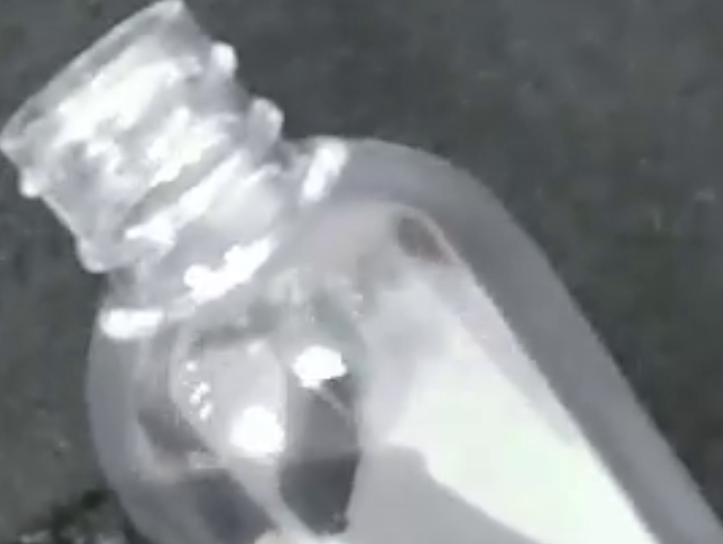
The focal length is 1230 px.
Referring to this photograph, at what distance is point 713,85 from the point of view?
0.12 meters

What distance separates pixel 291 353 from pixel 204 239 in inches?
0.51

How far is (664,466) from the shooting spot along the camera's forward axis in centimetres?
13.1

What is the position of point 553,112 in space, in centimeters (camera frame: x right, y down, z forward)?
(1.8, -1.5, 12.0)

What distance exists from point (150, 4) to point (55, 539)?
0.05 m

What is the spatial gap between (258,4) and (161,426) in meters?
0.04

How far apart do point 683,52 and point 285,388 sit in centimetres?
4.9

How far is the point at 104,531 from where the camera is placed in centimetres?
11.4

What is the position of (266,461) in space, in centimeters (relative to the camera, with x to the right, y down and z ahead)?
(-0.9, 1.7, 11.2)

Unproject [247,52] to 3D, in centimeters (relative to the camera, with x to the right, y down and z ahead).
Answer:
(-1.1, -2.0, 11.5)

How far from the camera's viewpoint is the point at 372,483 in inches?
4.44

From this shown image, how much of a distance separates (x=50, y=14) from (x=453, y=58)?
38 mm

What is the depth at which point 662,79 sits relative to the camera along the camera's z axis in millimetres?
120

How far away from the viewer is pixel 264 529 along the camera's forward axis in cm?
11.4

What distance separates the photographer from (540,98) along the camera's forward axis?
0.391 feet

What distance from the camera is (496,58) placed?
0.12 meters

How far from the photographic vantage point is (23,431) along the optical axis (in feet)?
0.42

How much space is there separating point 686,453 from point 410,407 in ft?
0.13

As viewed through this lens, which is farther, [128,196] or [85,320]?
[85,320]
